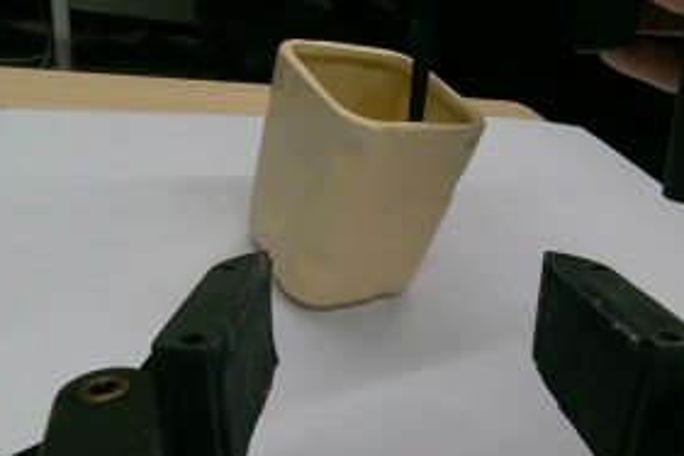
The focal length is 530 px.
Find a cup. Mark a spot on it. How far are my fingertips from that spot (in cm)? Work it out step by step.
Where the fingertips would meet: at (419, 302), depth ≈ 11.2 cm
Cup: at (359, 169), depth ≈ 22.1 cm
Ahead = object depth - fingertip depth = 22.1 - 11.2 = 10.9 cm
Right of the fingertips ≈ -1.6 cm
Down from the fingertips ≈ -5.4 cm
Total distance = sqrt(ahead^2 + right^2 + down^2) = sqrt(10.9^2 + (-1.6)^2 + (-5.4)^2) = 12.3 cm
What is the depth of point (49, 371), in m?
0.212
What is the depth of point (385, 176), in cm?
22.7
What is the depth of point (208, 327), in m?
0.079
